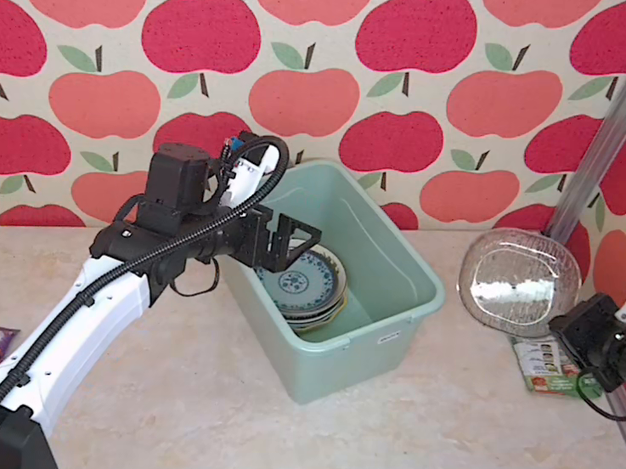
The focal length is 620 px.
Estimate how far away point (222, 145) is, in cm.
69.5
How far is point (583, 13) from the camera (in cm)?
94.2
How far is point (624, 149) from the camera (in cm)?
107.1
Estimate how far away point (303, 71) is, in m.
1.023
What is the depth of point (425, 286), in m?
0.923
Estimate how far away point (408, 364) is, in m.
1.039
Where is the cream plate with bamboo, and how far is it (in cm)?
(332, 315), 107.3 cm
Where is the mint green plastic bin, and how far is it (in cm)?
(392, 285), 98.7 cm
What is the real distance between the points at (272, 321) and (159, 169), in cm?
31.8
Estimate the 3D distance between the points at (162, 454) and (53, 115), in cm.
60.2
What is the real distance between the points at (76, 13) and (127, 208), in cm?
45.2
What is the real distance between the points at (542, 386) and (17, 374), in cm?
84.8
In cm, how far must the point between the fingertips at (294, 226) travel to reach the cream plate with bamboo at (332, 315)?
31.5
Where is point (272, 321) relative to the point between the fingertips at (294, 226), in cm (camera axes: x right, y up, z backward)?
-2.3, -12.5, -6.8
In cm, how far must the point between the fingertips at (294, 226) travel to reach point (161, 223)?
21.6
